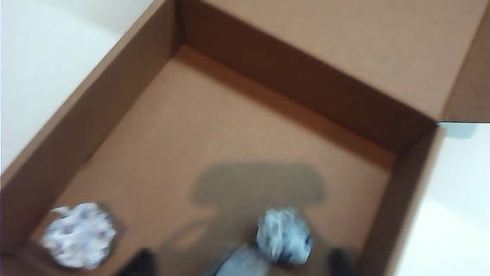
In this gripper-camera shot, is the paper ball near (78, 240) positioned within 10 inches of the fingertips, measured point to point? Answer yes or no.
yes
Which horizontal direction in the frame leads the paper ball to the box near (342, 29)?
right
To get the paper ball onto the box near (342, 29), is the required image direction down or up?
up
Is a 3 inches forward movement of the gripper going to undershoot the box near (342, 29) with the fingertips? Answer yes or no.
yes
